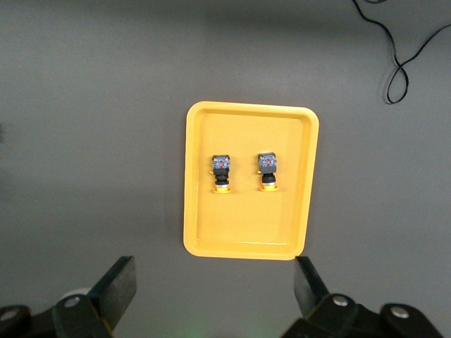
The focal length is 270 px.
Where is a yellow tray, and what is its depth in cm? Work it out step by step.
Pixel: (248, 222)
Endpoints: (245, 257), (253, 104)
Size in pixels = √((253 − 245)² + (257 − 104)²) = 153 px
Actual size ≈ 33.3 cm
Distance from the camera = focal length × actual size ÷ size in pixels = 270 × 33.3 ÷ 153 = 58.8 cm
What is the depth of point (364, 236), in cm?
62.7
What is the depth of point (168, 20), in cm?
53.4
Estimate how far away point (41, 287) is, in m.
0.650
